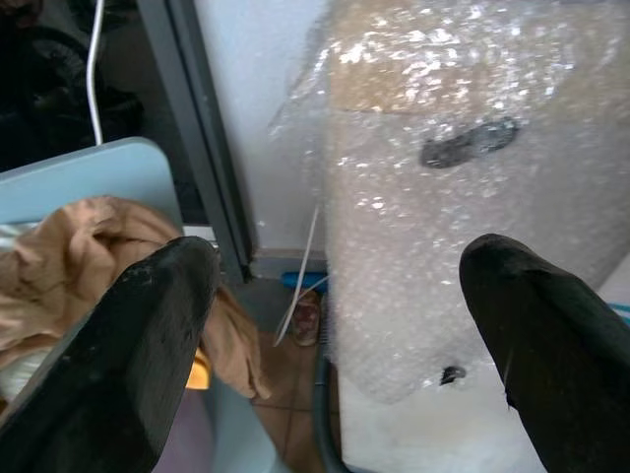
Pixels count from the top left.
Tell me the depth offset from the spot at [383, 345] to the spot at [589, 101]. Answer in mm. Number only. -161
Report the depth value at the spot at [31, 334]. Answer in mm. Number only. 280
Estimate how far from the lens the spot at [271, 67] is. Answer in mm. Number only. 808
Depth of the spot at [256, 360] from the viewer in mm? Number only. 505
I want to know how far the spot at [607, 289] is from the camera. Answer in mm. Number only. 274
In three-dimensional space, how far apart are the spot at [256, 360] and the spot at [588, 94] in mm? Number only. 433
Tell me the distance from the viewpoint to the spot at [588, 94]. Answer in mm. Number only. 206
